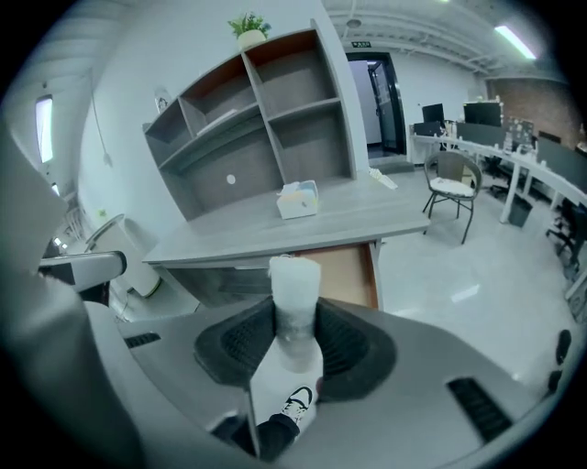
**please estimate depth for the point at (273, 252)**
25.7 cm.

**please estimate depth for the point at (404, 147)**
235.3 cm.

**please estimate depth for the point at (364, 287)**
30.0 cm.

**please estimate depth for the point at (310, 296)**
9.9 cm.

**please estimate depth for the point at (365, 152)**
49.4 cm.

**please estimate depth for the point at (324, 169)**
55.3 cm.

